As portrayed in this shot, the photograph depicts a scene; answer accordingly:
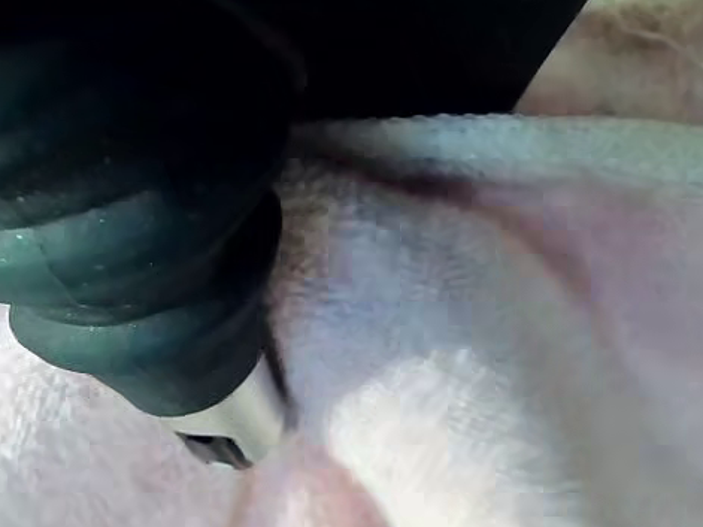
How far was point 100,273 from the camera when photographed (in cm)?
5.0

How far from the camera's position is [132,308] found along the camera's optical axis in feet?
0.17

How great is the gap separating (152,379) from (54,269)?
0.064 feet

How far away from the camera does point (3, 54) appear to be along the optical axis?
0.118 ft

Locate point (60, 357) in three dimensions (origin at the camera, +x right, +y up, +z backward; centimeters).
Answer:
(-3.9, -1.2, -5.5)

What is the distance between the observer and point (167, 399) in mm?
65

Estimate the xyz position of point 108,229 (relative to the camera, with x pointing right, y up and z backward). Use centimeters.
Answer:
(-2.7, 0.4, -4.8)

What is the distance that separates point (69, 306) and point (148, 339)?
0.40 inches

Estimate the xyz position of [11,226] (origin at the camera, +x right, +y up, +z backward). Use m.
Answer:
(-0.038, 0.004, -0.047)

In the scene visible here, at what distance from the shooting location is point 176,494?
3.61 inches

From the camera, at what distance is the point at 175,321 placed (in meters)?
0.05

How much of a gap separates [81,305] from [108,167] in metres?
0.02

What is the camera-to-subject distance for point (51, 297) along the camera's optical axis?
0.163ft

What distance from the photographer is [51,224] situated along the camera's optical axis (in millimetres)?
47

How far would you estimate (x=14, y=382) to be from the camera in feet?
0.27

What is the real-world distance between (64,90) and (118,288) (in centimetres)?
2.3

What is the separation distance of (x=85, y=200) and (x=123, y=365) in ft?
0.07
